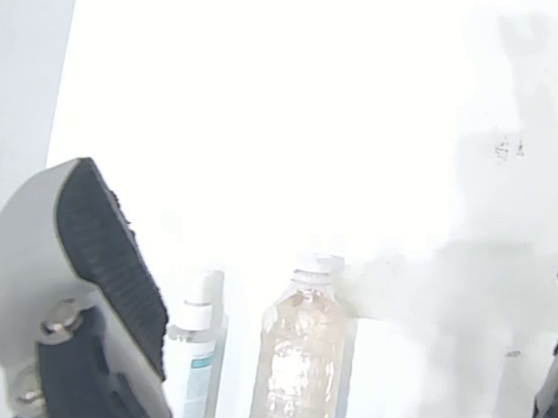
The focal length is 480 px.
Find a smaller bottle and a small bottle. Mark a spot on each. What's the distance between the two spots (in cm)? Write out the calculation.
Smaller bottle: pixel (189, 339), depth ≈ 37.7 cm
Small bottle: pixel (303, 328), depth ≈ 37.6 cm
Gap in the image plane ≈ 9.3 cm
Depth gap = 37.7 − 37.6 = 0.1 cm
Straight-line distance = √(gap in the image plane² + depth gap²) = √(9.3² + 0.1²) = 9.3 cm
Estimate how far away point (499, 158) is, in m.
0.398
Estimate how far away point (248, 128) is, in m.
0.420
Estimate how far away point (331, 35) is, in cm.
42.0
